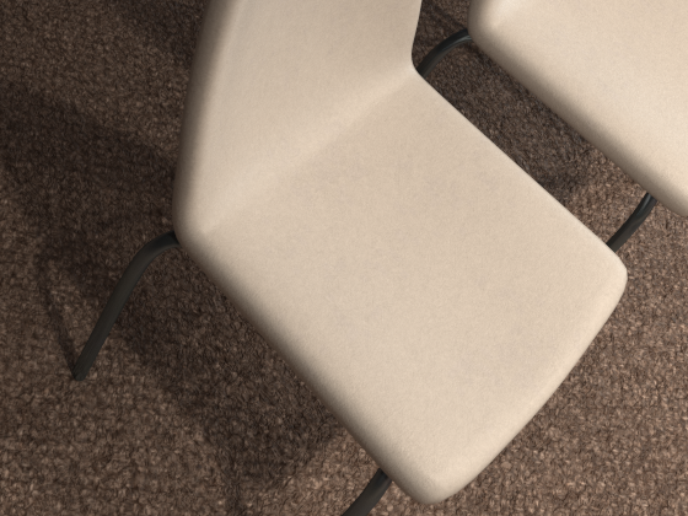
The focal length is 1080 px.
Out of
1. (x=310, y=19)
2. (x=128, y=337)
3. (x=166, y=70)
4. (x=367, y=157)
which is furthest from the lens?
(x=166, y=70)

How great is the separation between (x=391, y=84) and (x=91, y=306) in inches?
23.3

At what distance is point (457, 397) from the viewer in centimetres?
126

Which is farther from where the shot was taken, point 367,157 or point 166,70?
point 166,70

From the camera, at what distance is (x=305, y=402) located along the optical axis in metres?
1.72

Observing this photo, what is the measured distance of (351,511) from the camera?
1284 millimetres

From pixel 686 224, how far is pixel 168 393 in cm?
110

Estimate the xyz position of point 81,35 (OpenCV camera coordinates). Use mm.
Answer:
(-473, -398, 1892)

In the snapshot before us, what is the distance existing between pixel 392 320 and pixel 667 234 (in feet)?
3.37

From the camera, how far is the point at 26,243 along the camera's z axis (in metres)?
1.68

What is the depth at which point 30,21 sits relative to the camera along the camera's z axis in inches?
73.6

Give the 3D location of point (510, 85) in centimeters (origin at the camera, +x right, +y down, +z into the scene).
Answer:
(34, -35, 219)

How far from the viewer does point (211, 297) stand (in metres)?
1.74

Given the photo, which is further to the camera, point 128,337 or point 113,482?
point 128,337

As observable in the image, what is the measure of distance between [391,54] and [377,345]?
40 cm

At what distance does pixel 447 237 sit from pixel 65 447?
0.62 meters

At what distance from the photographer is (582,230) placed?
1.43 meters

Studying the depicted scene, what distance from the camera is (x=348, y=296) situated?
1280mm

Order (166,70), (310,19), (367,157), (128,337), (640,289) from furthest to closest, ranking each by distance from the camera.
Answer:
(640,289) → (166,70) → (128,337) → (367,157) → (310,19)

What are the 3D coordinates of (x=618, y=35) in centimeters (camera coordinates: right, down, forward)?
(43, -35, 168)

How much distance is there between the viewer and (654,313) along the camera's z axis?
2.03 metres

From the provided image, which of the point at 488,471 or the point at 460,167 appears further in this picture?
the point at 488,471

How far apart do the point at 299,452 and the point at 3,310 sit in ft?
1.61
